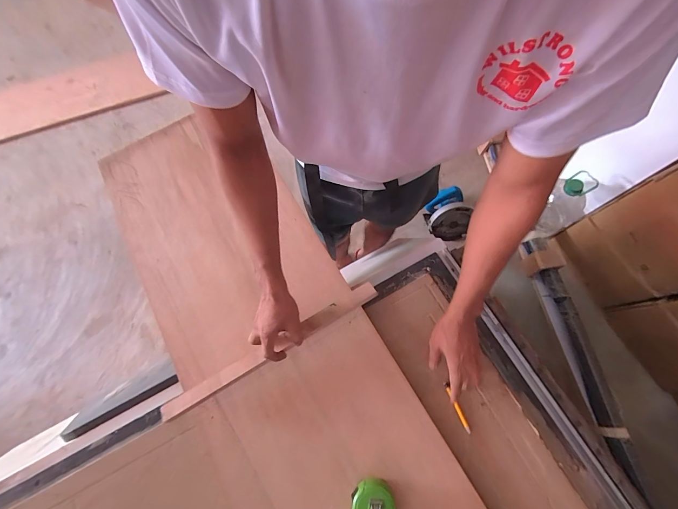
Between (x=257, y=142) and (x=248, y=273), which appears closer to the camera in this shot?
(x=257, y=142)

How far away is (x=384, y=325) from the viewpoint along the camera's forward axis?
64.5 cm

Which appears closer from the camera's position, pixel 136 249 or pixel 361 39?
pixel 361 39

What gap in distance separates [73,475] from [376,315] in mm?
674

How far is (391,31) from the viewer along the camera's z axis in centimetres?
20.2

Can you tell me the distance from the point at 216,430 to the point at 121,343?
3.456ft

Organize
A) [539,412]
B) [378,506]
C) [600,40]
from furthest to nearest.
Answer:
[539,412] → [378,506] → [600,40]

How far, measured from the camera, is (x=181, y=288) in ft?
2.23

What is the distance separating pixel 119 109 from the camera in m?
1.76

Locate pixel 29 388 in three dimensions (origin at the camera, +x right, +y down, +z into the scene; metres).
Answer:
(-1.318, 0.570, 1.299)

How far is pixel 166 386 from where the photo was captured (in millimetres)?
672

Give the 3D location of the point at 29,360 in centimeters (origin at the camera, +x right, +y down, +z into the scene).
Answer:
(-136.3, 46.8, 134.4)

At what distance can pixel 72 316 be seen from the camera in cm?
137.8

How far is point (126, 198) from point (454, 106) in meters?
0.79

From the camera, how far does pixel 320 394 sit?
0.60m

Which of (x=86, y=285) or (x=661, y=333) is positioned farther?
(x=86, y=285)

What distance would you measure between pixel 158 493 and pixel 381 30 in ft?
2.64

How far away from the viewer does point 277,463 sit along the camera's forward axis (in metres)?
0.55

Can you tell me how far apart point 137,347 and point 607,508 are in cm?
158.9

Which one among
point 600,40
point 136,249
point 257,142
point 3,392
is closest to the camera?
point 600,40

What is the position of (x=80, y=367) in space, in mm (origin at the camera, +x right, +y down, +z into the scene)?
(-1120, 488, 1319)

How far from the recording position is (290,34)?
219mm

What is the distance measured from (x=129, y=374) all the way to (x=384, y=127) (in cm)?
151.2
